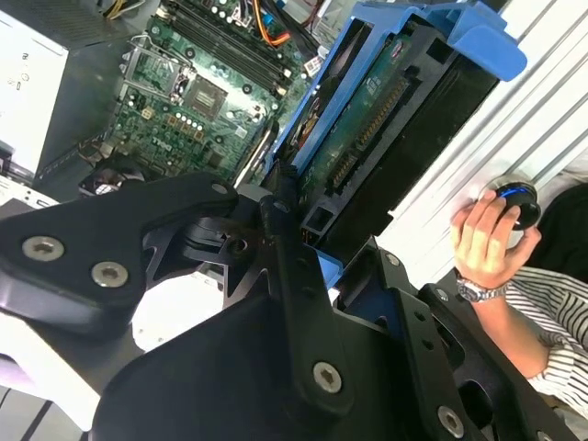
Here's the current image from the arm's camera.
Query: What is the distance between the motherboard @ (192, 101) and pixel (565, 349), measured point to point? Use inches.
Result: Around 29.9 inches.
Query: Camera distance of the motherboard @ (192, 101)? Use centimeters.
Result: Around 44.3 centimeters.
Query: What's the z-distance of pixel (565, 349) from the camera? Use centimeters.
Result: Around 65.7 centimeters.
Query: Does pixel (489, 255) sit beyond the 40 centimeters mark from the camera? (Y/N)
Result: Y.
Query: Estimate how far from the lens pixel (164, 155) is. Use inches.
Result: Around 19.1 inches.
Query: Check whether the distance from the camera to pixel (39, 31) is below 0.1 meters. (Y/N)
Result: N.
